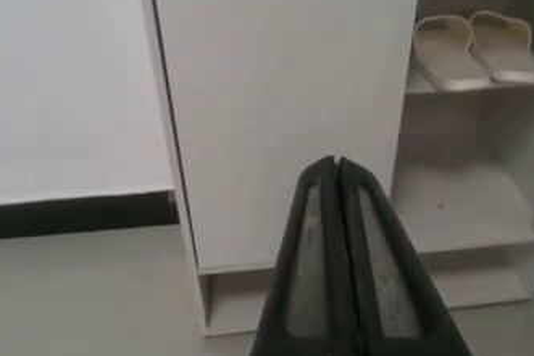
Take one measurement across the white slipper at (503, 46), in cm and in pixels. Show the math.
Physical size ≈ 8.2 cm
Endpoints: (470, 46), (529, 46)
Size in pixels = 529 − 470 = 59 px
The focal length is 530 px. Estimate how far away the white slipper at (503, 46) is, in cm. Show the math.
Distance = focal length × physical size ÷ size in pixels = 530 × 8.2 ÷ 59 = 73.7 cm
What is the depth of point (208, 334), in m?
0.800
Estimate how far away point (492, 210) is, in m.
0.818
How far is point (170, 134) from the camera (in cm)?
54.7
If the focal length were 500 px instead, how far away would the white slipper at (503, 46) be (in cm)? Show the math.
Distance = focal length × physical size ÷ size in pixels = 500 × 8.2 ÷ 59 = 69.5 cm
